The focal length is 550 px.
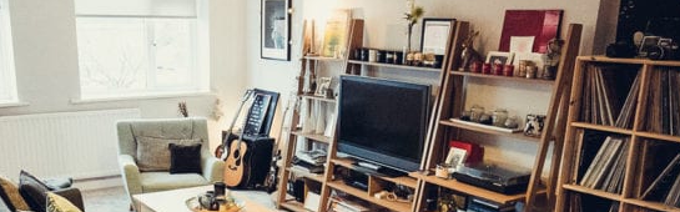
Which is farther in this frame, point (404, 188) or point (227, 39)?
point (227, 39)

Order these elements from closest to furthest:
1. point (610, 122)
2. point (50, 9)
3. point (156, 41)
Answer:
point (610, 122) < point (50, 9) < point (156, 41)

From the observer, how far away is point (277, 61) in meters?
5.07

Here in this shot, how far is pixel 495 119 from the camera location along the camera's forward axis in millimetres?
3392

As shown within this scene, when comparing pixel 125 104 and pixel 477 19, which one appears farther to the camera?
pixel 125 104

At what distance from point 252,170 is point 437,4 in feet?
7.11

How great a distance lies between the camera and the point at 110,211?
4.10 meters

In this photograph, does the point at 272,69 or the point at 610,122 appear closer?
the point at 610,122

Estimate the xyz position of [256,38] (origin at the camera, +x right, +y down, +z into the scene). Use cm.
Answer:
(-82, -66, 529)

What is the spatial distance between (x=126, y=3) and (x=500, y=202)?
3.47 m

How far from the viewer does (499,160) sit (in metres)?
3.52

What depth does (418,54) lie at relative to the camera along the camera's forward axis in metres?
3.61

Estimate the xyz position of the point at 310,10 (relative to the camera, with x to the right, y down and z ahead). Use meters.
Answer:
(-0.26, -0.75, 4.39)

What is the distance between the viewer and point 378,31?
401 centimetres

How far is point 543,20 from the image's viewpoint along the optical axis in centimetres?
317

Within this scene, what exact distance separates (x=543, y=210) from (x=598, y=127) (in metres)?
0.72

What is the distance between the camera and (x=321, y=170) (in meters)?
4.22

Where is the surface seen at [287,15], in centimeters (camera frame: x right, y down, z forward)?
(-48, -79, 486)

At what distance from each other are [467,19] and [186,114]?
2.78m

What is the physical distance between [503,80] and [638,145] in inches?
34.2

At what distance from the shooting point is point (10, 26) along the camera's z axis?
403cm

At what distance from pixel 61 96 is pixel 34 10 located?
754mm

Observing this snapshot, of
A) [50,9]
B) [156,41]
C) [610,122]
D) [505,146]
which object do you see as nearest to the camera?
[610,122]
